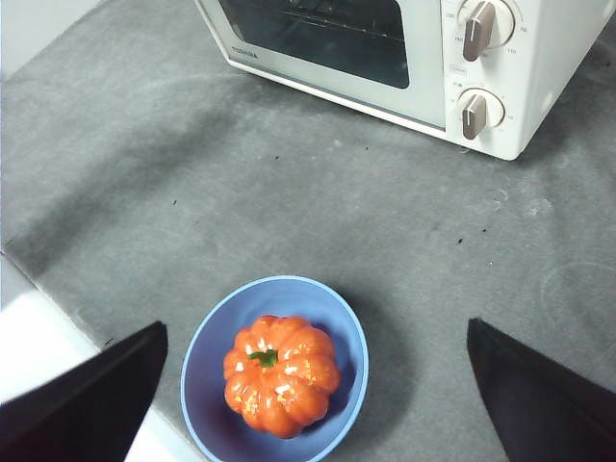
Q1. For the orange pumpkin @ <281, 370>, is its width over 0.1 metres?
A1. no

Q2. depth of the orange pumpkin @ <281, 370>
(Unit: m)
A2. about 0.292 metres

